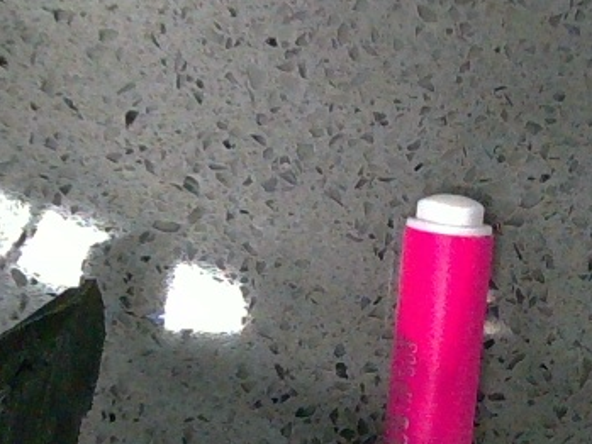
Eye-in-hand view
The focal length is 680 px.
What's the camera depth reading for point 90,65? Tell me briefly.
The range from the camera to point 90,65 is 11.3 cm.
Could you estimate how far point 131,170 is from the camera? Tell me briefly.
The depth of point 131,170 is 11.5 cm.
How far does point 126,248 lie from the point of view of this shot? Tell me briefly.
The camera depth at point 126,248 is 11.6 cm.
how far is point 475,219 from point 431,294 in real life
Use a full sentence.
The direct distance between point 431,294 and point 475,219 works out to 1.4 cm.
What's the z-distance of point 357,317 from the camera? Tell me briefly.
Point 357,317 is at a depth of 11.8 cm.
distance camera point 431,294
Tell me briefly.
Point 431,294 sits 10.9 cm from the camera.
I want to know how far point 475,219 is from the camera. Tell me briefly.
By my estimate, point 475,219 is 10.9 cm from the camera.
